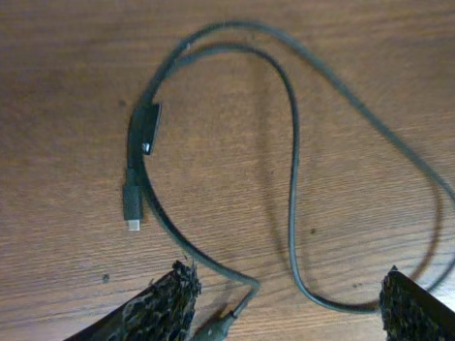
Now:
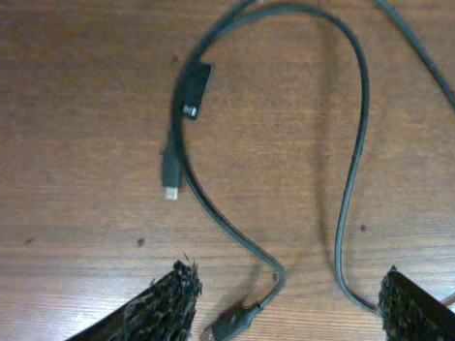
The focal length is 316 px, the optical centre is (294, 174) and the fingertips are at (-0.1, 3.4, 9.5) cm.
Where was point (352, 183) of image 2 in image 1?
[295, 192]
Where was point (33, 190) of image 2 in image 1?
out of view
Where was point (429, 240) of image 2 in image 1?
[374, 234]
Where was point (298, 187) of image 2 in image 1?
[249, 203]
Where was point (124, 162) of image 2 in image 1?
[82, 203]
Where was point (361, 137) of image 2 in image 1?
[296, 150]
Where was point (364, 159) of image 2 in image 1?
[305, 169]
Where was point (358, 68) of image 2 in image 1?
[286, 92]
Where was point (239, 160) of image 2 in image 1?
[192, 185]
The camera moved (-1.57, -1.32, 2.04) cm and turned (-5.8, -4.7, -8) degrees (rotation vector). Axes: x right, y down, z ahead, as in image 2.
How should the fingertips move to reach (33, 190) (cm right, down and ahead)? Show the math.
Match in image 1: out of view, so can't triangulate
Depth ≈ 20.1 cm
Right of the camera ≈ -16.9 cm
Down from the camera ≈ 1.0 cm
Offset = (right, down, depth) − fingertips = (-16.9, 1.0, 20.1) − (-0.1, 3.4, 9.5) = (-16.8, -2.4, 10.6) cm
If I closed now, would that point be between the fingertips? no
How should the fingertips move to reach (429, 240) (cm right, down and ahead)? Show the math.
Match in image 1: (374, 234)
Lens distortion: small
With the camera's turn undone = (374, 234) rotated by (5.8, 4.7, 8) degrees = (394, 215)
Parallax in x = 394 − 429 = -35 px
Pixels from centre = 394 − 294 = 100 px
Depth = (focal length × move right − pixels from centre × move ahead) / parallax = (316 × (-1.57) − 100 × 2.04) / (-35) = (-496.12 − 204) / (-35) = -700.12 / (-35) = 20.0 cm
Right of the camera = (x − centre x) × depth / focal length = (429 − 294) × 20.0 / 316 = 8.5 cm
Down from the camera = (y − centre y) × depth / focal length = (240 − 174) × 20.0 / 316 = 4.2 cm
Offset = (right, down, depth) − fingertips = (8.5, 4.2, 20.0) − (-0.1, 3.4, 9.5) = (8.6, 0.8, 10.5) cm
If I closed now, would that point be between the fingertips? no
